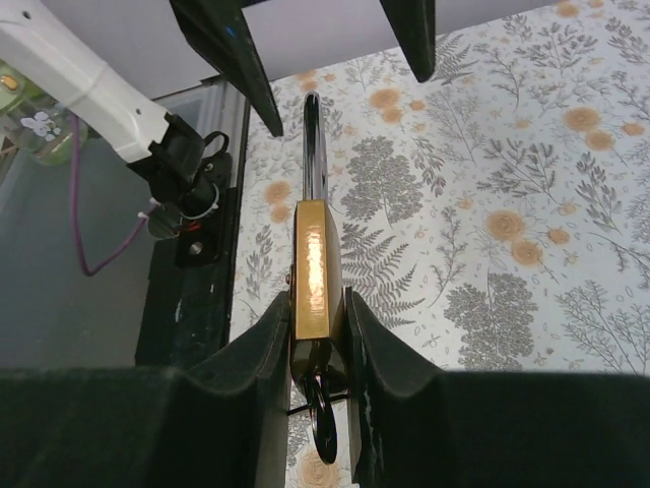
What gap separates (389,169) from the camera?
0.537m

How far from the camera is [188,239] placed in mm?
569

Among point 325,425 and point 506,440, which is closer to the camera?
point 506,440

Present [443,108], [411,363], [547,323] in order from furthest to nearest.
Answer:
1. [443,108]
2. [547,323]
3. [411,363]

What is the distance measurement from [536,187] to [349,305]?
1.386ft

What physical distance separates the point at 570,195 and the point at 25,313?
2.503 feet

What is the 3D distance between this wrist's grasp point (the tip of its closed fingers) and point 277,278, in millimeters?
356

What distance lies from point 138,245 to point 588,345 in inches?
23.05

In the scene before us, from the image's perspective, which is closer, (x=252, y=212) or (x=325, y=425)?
(x=325, y=425)

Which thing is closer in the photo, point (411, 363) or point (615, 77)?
point (411, 363)

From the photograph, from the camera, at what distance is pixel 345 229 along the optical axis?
509 millimetres

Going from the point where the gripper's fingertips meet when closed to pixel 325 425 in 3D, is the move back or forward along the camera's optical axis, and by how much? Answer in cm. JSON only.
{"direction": "back", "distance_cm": 3.7}

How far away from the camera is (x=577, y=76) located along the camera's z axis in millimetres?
525

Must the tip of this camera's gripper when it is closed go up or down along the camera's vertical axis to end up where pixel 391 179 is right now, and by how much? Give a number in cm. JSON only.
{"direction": "up", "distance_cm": 11.0}

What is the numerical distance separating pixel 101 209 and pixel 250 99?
0.591 m

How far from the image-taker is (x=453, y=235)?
46.2cm

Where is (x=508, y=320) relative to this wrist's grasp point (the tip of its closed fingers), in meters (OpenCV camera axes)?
(0.185, 0.053, 0.250)

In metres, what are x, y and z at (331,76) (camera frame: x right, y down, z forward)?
(0.010, -0.289, 0.670)

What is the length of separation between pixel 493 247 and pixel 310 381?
0.382 meters

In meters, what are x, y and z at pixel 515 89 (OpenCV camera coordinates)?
(0.261, -0.218, 0.544)

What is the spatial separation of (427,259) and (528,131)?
8.69 inches

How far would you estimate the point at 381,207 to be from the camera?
1.671ft

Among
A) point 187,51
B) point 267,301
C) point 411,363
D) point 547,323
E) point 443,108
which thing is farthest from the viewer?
point 187,51

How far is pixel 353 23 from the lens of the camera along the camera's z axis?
2.213ft

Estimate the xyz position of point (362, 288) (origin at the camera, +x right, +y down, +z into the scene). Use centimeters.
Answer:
(4.2, 4.6, 46.2)

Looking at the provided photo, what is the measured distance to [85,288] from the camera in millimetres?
589

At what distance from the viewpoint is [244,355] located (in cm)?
8.6
